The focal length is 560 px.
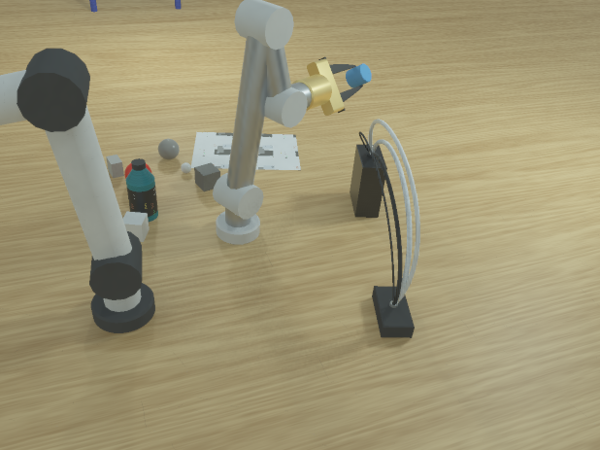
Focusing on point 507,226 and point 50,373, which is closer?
point 50,373

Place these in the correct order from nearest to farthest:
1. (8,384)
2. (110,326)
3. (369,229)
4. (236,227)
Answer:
(8,384)
(110,326)
(236,227)
(369,229)

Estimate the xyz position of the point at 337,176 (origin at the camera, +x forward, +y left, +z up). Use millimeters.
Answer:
(1511, -102, 132)

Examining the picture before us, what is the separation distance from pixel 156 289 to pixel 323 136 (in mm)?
791

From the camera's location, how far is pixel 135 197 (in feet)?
4.086

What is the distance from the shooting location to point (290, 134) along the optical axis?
1.690 meters

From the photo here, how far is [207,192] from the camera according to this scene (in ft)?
4.604

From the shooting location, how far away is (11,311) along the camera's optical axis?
1039mm

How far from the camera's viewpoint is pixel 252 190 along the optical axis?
1184 mm

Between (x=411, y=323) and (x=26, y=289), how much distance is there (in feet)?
2.449

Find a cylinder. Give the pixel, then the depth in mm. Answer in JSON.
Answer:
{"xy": [358, 76], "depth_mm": 1332}

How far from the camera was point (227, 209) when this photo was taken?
4.000 ft

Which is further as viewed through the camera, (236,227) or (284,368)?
(236,227)

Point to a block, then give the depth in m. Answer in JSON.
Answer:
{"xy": [115, 166], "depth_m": 1.413}

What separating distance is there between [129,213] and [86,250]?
0.120 metres

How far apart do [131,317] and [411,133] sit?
3.591 feet

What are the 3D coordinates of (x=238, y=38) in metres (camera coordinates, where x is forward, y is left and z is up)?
(2.373, 0.263, 0.795)

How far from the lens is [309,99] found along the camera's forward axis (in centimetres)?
116.3

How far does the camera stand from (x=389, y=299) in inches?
42.76
